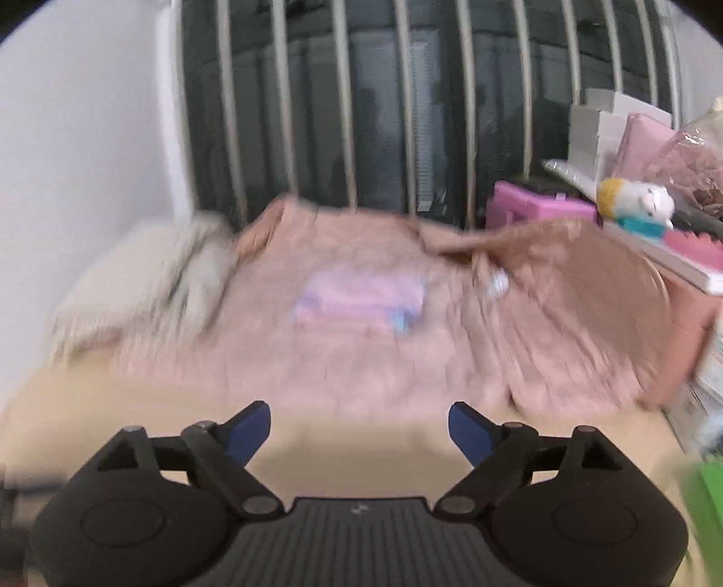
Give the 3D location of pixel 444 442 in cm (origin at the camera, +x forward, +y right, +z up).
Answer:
(25.8, 6.9, -9.4)

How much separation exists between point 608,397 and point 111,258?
2.464ft

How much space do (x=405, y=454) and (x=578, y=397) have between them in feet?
0.575

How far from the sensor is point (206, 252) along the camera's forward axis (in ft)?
1.693

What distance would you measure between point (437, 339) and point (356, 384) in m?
0.111

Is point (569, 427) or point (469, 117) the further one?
point (469, 117)

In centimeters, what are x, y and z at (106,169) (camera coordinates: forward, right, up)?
(53.6, -57.6, 35.8)

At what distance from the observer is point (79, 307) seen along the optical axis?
398 millimetres

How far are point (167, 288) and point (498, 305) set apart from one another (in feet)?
1.447

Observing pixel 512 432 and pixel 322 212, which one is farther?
pixel 322 212

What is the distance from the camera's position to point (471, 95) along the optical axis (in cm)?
54.9

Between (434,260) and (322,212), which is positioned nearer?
(434,260)

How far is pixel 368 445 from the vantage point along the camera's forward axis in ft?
0.866

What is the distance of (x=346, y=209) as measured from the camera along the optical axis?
2.413ft

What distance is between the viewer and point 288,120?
61.7 cm

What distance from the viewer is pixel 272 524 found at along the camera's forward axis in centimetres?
5.0

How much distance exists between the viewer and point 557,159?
595mm

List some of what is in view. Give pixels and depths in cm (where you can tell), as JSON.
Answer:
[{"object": "plush toy", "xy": [642, 199]}, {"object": "brown-pink cloth", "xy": [578, 306], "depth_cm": 34.7}]
